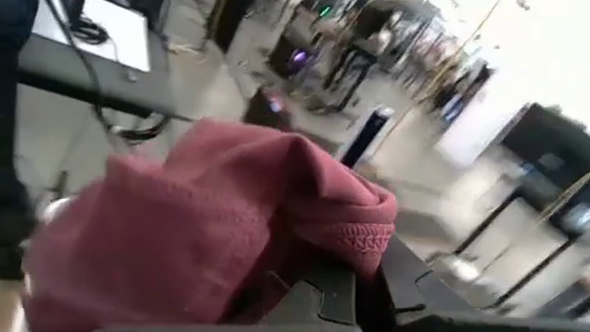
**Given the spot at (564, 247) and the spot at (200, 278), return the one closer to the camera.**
the spot at (200, 278)

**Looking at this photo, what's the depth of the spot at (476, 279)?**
approximately 273.3cm

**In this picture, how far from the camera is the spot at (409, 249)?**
approximately 8.7cm

